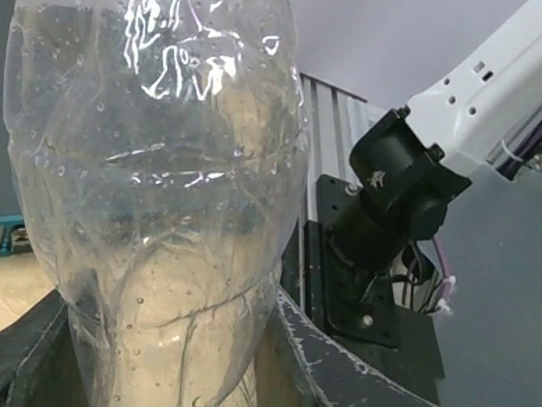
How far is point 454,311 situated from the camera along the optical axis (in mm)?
603

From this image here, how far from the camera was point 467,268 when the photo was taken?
661 millimetres

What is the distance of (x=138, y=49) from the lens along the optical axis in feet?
0.28

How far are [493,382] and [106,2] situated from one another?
556 mm

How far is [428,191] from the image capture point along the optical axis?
487 mm

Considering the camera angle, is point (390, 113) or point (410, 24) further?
point (410, 24)

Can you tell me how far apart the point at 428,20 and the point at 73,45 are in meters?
0.72

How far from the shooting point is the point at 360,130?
0.77 m

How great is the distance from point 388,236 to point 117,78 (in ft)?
1.53

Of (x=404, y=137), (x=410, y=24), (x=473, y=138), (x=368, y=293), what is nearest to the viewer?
(x=473, y=138)

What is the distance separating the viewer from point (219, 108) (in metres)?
0.09

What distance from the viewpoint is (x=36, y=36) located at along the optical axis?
0.09m

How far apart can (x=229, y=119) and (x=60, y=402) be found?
59 millimetres

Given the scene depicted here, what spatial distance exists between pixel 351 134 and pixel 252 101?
0.68m

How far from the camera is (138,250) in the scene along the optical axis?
0.295 ft

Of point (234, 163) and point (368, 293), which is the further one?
point (368, 293)

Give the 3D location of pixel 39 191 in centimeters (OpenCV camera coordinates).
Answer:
(-3.7, -0.2, 9.2)

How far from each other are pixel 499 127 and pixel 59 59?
16.60 inches

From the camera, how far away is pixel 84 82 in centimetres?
8.6

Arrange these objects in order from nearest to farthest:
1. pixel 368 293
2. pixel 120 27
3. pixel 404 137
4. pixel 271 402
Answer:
pixel 120 27, pixel 271 402, pixel 404 137, pixel 368 293

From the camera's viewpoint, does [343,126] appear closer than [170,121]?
No

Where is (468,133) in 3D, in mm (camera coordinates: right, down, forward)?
(142, -52, 453)

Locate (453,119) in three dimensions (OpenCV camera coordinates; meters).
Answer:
(0.133, -0.063, 0.460)
